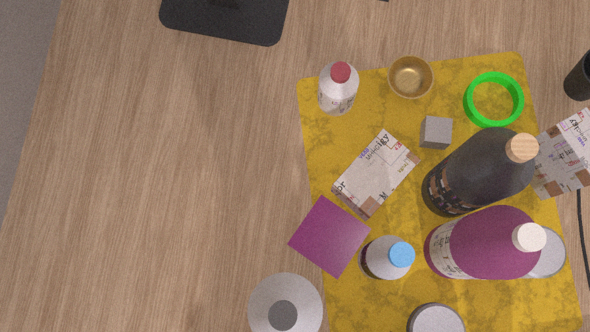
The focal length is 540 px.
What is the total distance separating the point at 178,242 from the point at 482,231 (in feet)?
1.579

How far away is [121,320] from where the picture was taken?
849 mm

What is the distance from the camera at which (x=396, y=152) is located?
828 mm

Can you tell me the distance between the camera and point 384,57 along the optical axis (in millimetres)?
932

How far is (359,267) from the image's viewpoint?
85.0 centimetres

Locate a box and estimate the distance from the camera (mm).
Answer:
(375, 174), 822 mm

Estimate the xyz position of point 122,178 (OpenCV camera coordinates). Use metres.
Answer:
(-0.287, 0.021, 0.895)

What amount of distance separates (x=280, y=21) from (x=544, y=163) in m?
0.488

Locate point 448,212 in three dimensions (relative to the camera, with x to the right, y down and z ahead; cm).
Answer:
(23.4, 7.1, 82.3)

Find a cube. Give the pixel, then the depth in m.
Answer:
(436, 132), 0.859 m

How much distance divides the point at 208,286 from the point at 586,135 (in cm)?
59.5

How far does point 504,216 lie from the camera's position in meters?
0.611

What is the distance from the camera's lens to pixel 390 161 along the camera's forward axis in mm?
826

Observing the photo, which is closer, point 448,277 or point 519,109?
point 448,277

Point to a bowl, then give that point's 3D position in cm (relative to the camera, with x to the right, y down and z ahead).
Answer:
[410, 76], at (19.7, -15.2, 91.9)

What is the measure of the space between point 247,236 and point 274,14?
15.16 inches

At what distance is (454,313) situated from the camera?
31.88 inches

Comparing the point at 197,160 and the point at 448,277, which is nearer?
the point at 448,277

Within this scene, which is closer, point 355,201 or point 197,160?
point 355,201

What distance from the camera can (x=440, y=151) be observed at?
35.27 inches
